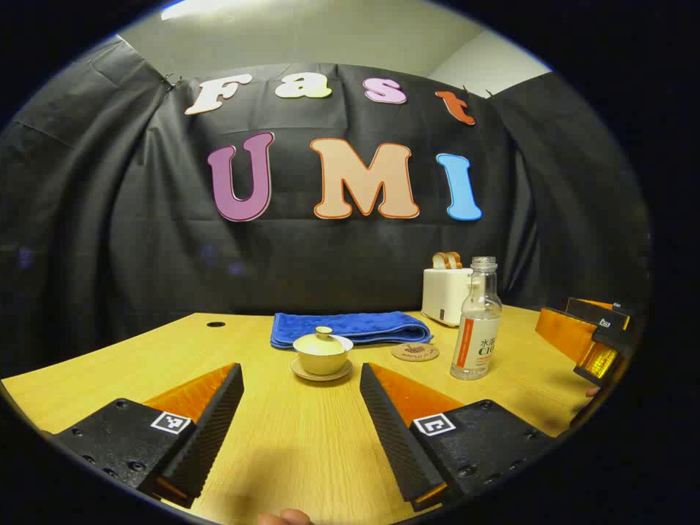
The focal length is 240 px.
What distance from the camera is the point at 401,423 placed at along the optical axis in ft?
0.251

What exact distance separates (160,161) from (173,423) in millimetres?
909

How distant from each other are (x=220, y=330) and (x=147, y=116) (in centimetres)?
96.8

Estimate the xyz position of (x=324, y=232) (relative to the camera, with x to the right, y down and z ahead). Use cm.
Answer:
(-7.5, -10.0, 68.3)

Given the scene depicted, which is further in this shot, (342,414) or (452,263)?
(452,263)

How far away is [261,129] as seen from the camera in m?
0.647

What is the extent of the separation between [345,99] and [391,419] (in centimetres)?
100.9

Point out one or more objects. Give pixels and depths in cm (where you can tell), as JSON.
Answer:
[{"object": "round brown coaster", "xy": [415, 352], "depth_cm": 38.3}, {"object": "wooden table", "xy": [290, 437], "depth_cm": 15.3}, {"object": "uncapped clear water bottle", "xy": [476, 322]}, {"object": "folded blue towel", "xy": [348, 327], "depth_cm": 47.0}, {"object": "cream teacup", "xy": [321, 357], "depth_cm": 26.9}]

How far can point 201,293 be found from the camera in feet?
2.070

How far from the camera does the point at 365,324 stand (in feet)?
1.605

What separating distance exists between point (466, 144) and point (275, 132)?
2.518ft

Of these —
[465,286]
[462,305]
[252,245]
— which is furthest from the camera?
[252,245]

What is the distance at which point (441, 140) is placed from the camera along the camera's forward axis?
0.766m

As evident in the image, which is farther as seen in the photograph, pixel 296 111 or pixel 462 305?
pixel 296 111

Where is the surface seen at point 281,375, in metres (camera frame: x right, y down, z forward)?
(-0.090, 0.185, 0.287)

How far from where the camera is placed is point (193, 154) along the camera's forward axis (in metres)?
0.606

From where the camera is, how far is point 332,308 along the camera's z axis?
2.351 ft

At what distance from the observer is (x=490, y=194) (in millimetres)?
786
